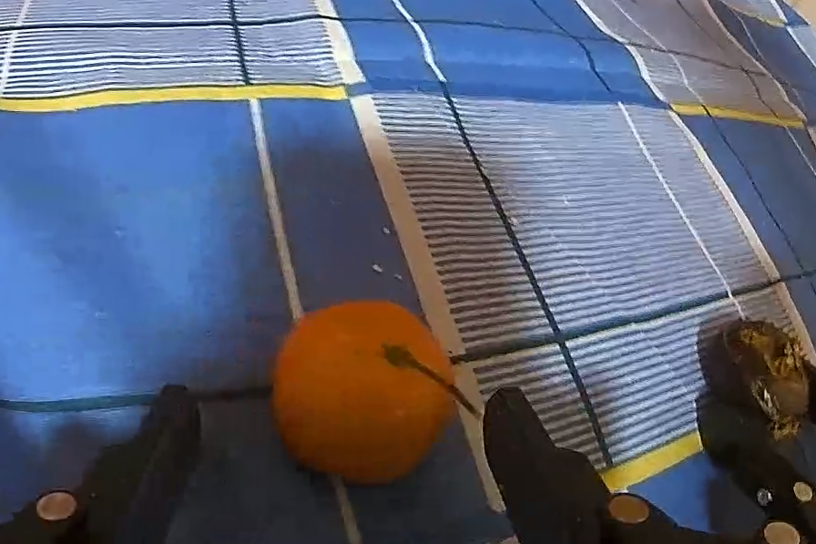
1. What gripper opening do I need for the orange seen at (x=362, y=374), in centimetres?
around 3.9 centimetres
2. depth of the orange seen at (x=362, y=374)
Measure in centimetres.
around 11.2 centimetres
